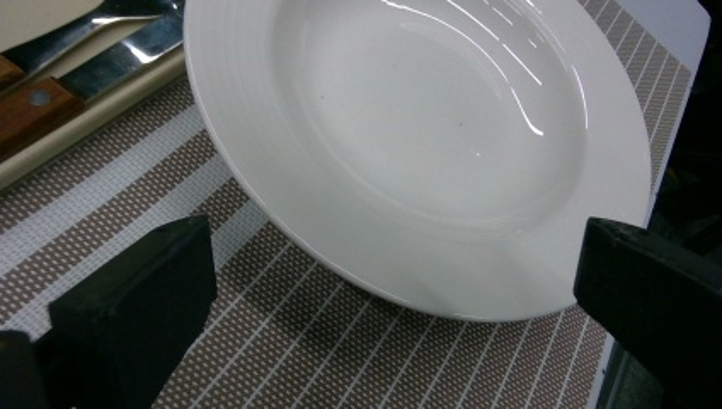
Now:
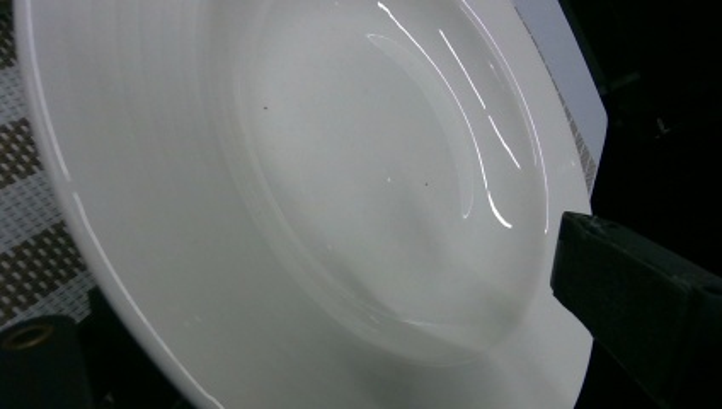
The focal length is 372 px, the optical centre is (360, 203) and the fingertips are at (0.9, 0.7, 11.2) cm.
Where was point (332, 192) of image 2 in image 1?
[381, 142]
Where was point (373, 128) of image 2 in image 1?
[408, 91]
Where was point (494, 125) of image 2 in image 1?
[518, 59]
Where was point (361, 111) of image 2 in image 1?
[396, 81]
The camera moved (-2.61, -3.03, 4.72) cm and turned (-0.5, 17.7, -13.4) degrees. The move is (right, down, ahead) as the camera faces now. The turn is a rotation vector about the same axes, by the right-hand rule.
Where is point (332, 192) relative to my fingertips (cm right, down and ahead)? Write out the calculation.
Match in image 1: (381, 142)
Lens distortion: small
Corrected for the turn = (381, 142) rotated by (0.5, -17.7, 13.4) degrees = (280, 130)
Disparity in y = 130 - 192 = -62 px
Pixels from centre = 130 - 203 = -73 px
Depth = (focal length × move down - pixels from centre × move ahead) / disparity = (372 × (-3.03) - (-73) × 4.72) / (-62) = (-1127.16 - (-344.56)) / (-62) = -782.6 / (-62) = 12.6 cm
Right of the camera = (x - centre x) × depth / focal length = (332 - 360) × 12.6 / 372 = -0.9 cm
Down from the camera = (y - centre y) × depth / focal length = (192 - 203) × 12.6 / 372 = -0.4 cm
From the fingertips = (right, down, depth) - fingertips = (-0.9, -0.4, 12.6) - (0.9, 0.7, 11.2) = (-1.8, -1.1, 1.4) cm
Between the fingers? no
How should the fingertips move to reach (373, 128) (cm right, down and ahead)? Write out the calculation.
Match in image 1: (408, 91)
Lens distortion: small
Corrected for the turn = (408, 91) rotated by (0.5, -17.7, 13.4) degrees = (318, 88)
Disparity in x = 318 - 373 = -55 px
Pixels from centre = 318 - 360 = -42 px
Depth = (focal length × move right - pixels from centre × move ahead) / disparity = (372 × (-2.61) - (-42) × 4.72) / (-55) = (-970.92 - (-198.24)) / (-55) = -772.68 / (-55) = 14.0 cm
Right of the camera = (x - centre x) × depth / focal length = (373 - 360) × 14.0 / 372 = 0.5 cm
Down from the camera = (y - centre y) × depth / focal length = (128 - 203) × 14.0 / 372 = -2.8 cm
From the fingertips = (right, down, depth) - fingertips = (0.5, -2.8, 14.0) - (0.9, 0.7, 11.2) = (-0.4, -3.5, 2.8) cm
Between the fingers? no
